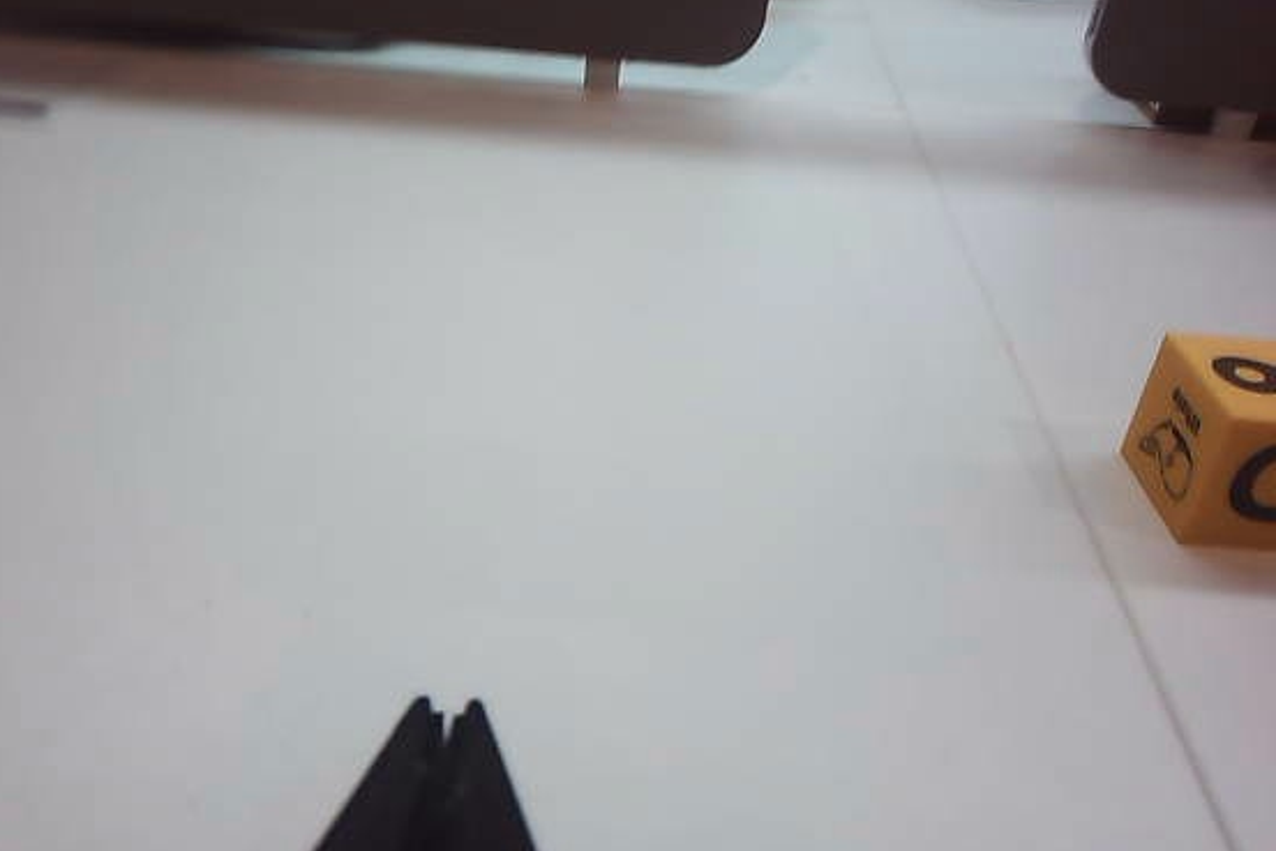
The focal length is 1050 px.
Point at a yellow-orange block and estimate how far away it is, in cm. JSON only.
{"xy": [1212, 437], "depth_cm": 33.1}
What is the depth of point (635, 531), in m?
0.339
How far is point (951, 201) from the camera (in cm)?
57.8
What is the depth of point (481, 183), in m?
0.575
